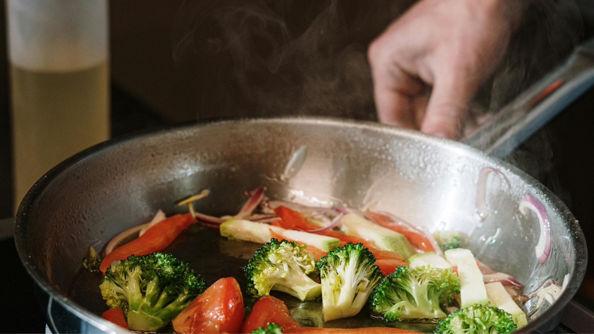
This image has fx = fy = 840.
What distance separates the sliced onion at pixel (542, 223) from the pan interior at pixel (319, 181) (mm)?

roughly 138 millimeters

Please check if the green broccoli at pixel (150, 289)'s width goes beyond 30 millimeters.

yep

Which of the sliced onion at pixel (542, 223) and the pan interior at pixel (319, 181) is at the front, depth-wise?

the sliced onion

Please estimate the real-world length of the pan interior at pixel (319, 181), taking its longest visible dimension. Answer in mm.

roughly 298 millimeters

